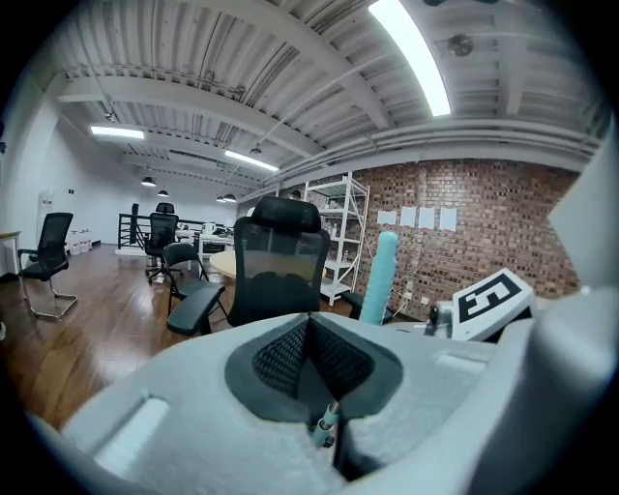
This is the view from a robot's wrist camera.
Along the camera's viewing axis, point (x=210, y=233) is 2.54 metres out.
Between point (x=320, y=196) and point (x=355, y=260), the one that comes first in depth is point (x=355, y=260).
Seen from the camera, point (x=366, y=233) lies at a depth of 2.34 metres.
As the crow flies, point (x=366, y=233) to point (x=320, y=196) is 1.43 metres.
The Euclidean distance from point (x=413, y=282) to point (x=426, y=180) measures 1.46 metres.
From the viewpoint of this photo, point (x=426, y=180) is 1.63 metres away.
The distance from the camera to point (x=418, y=219) is 1.73 metres.
The distance from point (x=355, y=260) to point (x=210, y=233) is 2.73 metres.
